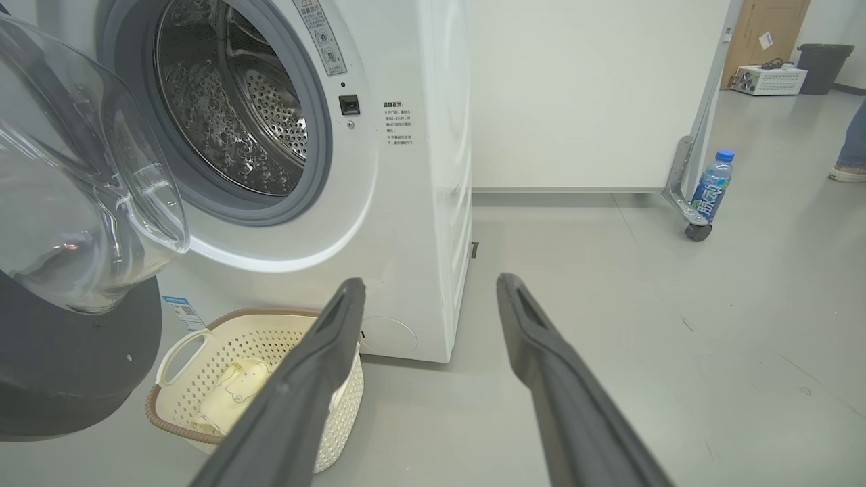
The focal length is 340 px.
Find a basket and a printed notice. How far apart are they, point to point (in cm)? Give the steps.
Basket: pixel (260, 333), depth ≈ 59.6 cm
Printed notice: pixel (398, 113), depth ≈ 35.7 cm
Difference across the image ≈ 40.4 cm
Depth difference = 59.6 - 35.7 = 23.9 cm
Straight-line distance = √(difference across the image² + depth difference²) = √(40.4² + 23.9²) = 46.9 cm
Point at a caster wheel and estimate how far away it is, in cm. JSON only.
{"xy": [695, 232], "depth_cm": 85.5}
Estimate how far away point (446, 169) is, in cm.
46.3
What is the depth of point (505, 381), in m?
0.576
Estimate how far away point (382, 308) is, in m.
0.535
